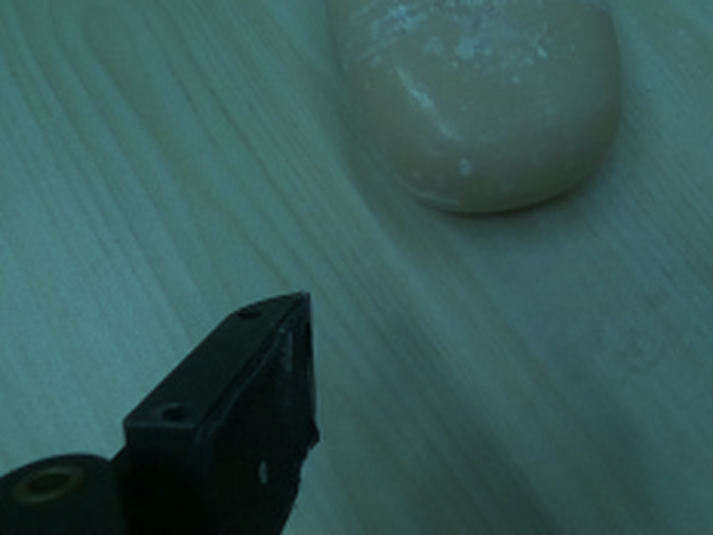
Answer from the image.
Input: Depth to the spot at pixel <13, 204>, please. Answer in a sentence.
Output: The camera depth at the spot at pixel <13, 204> is 16.2 centimetres.
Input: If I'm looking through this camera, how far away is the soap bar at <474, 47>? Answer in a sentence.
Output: The camera is separated from the soap bar at <474, 47> by 12.7 centimetres.
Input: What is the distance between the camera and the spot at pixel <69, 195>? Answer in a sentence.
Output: Looking through the camera, the spot at pixel <69, 195> is about 16.1 centimetres away.
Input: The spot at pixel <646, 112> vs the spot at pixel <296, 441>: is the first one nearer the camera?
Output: no
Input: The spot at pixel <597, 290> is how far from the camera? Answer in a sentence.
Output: The camera sees the spot at pixel <597, 290> at a depth of 13.5 centimetres.
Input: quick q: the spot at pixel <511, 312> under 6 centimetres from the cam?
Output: no
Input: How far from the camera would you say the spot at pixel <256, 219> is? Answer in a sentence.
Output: The spot at pixel <256, 219> appears at a camera distance of 15.2 centimetres.
